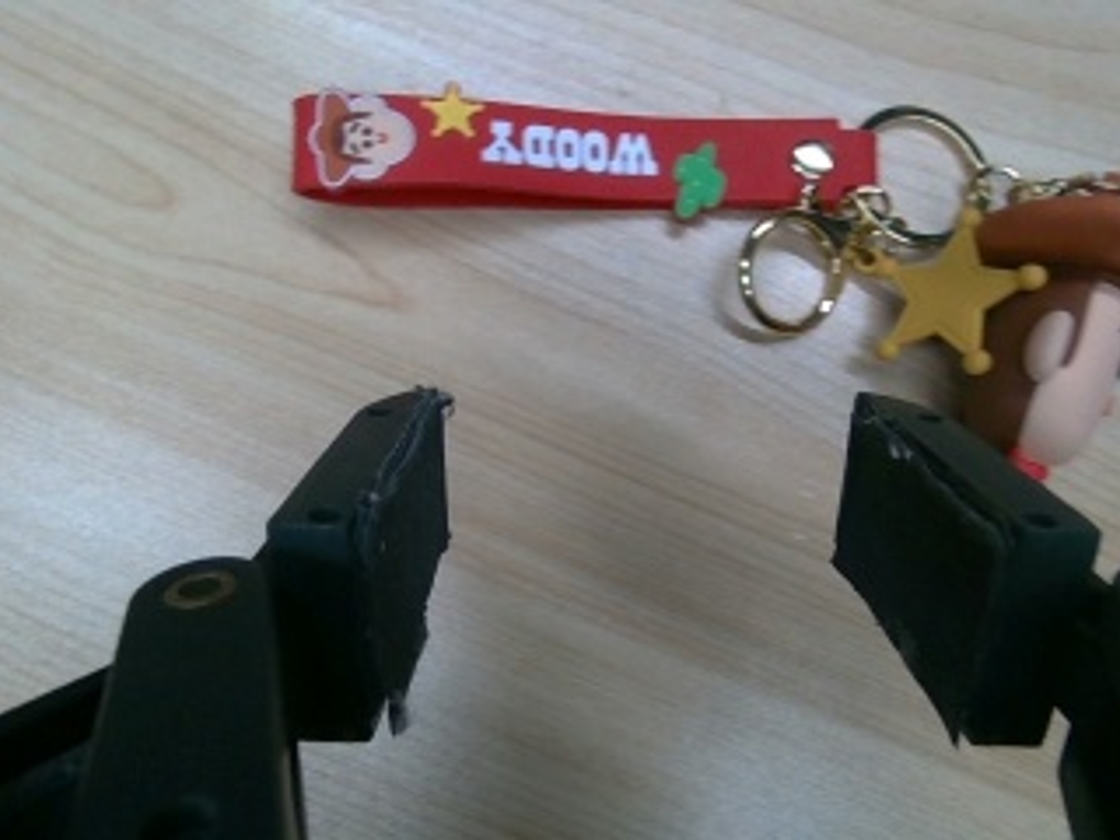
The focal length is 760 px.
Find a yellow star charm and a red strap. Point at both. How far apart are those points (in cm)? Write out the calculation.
Yellow star charm: pixel (953, 288), depth ≈ 13.4 cm
Red strap: pixel (446, 148), depth ≈ 13.4 cm
Gap in the image plane ≈ 9.3 cm
Depth gap = 13.4 - 13.4 = 0.0 cm
Total distance = √(gap in the image plane² + depth gap²) = √(9.3² + 0.0²) = 9.3 cm
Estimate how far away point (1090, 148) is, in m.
0.153
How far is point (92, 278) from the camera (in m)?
0.144
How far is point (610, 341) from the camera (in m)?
0.147
